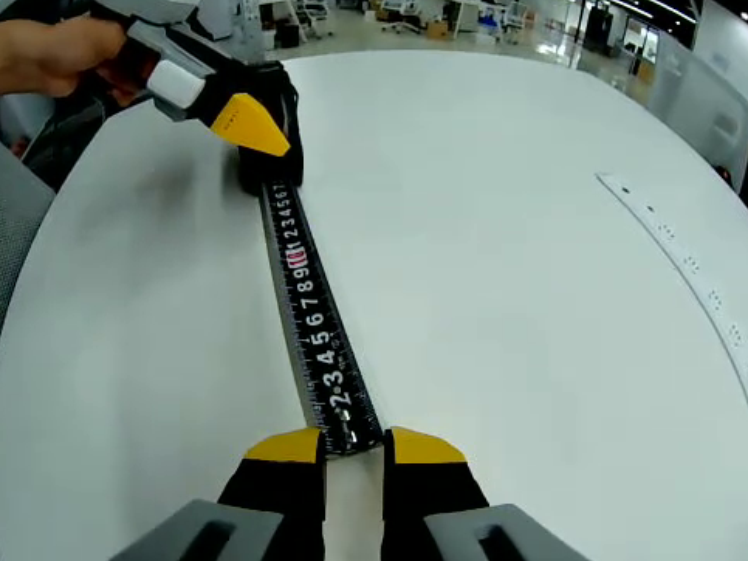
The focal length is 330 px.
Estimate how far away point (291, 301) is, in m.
0.153
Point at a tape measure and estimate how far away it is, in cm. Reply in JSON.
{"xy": [327, 374], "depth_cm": 12.5}
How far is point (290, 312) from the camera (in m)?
0.150
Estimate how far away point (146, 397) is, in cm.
13.4
